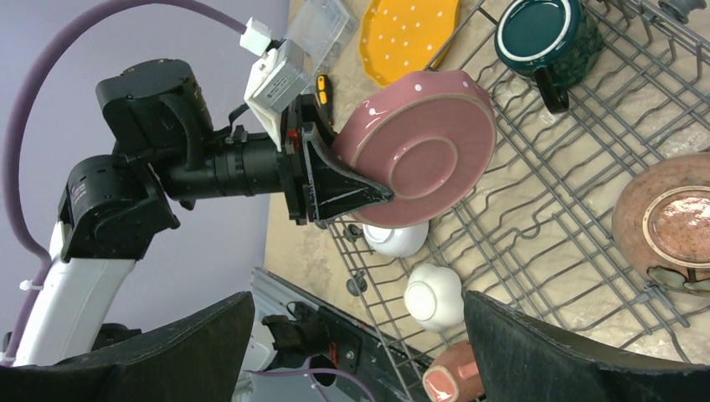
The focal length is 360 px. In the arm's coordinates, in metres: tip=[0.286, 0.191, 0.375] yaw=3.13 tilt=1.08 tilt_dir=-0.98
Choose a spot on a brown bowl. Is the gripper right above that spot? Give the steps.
Brown bowl: pixel (661, 211)
Going straight down, the gripper lands at: (593, 255)
Error right in the picture: about 0.069 m
Error up in the picture: about 0.043 m
Picture right, in the arm's axes = (cos(yaw), sin(yaw)) = (cos(3.13), sin(3.13)) = (-1.000, 0.012)
Picture up, in the arm's axes = (-sin(yaw), cos(yaw)) = (-0.012, -1.000)
Move = error right * picture right + error up * picture up = 0.069 * (-1.000, 0.012) + 0.043 * (-0.012, -1.000) = (-0.070, -0.042) m
Goal = tip + move = (0.286, 0.191) + (-0.070, -0.042) = (0.216, 0.149) m
Length of the move = sqrt((-0.070)^2 + (-0.042)^2) = 0.082 m
Lined up (within 0.02 m)? 0.082 >= 0.02, so no
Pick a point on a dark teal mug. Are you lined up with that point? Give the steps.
Dark teal mug: pixel (548, 37)
Going straight down, the gripper lands at: (593, 255)
Error right in the picture: about -0.003 m
Error up in the picture: about 0.212 m
Picture right, in the arm's axes = (cos(yaw), sin(yaw)) = (cos(3.13), sin(3.13)) = (-1.000, 0.012)
Picture up, in the arm's axes = (-sin(yaw), cos(yaw)) = (-0.012, -1.000)
Move = error right * picture right + error up * picture up = -0.003 * (-1.000, 0.012) + 0.212 * (-0.012, -1.000) = (0.000, -0.212) m
Goal = tip + move = (0.286, 0.191) + (0.000, -0.212) = (0.286, -0.021) m
Length of the move = sqrt(0.000^2 + (-0.212)^2) = 0.212 m
Lined up (within 0.02 m)? 0.212 >= 0.02, so no
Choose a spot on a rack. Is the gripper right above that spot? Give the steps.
Rack: pixel (521, 238)
Going straight down, the gripper lands at: (593, 255)
Error right in the picture: about -0.080 m
Error up in the picture: about 0.018 m
Picture right, in the arm's axes = (cos(yaw), sin(yaw)) = (cos(3.13), sin(3.13)) = (-1.000, 0.012)
Picture up, in the arm's axes = (-sin(yaw), cos(yaw)) = (-0.012, -1.000)
Move = error right * picture right + error up * picture up = -0.080 * (-1.000, 0.012) + 0.018 * (-0.012, -1.000) = (0.080, -0.019) m
Goal = tip + move = (0.286, 0.191) + (0.080, -0.019) = (0.366, 0.172) m
Length of the move = sqrt(0.080^2 + (-0.019)^2) = 0.082 m
Lined up (within 0.02 m)? 0.082 >= 0.02, so no
